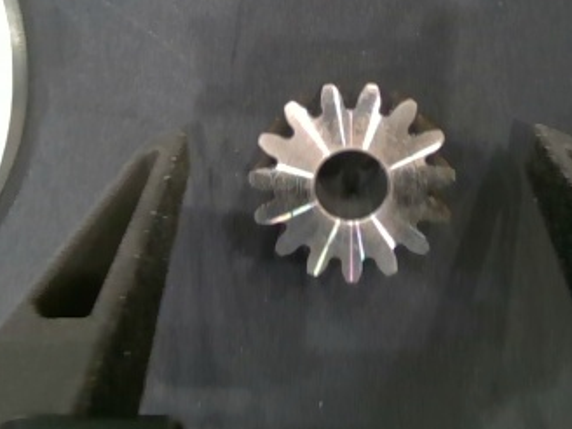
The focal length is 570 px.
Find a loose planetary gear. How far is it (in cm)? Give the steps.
Location: (353, 204)
Opposite edges: (336, 259), (369, 84)
Apparent size = √((369 - 336)² + (259 - 84)²) = 178 px
Actual size ≈ 3.6 cm
Depth = focal length × actual size / apparent size = 570 × 3.6 / 178 = 11.5 cm
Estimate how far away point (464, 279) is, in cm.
14.4
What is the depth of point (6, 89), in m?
0.133
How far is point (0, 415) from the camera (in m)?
0.064
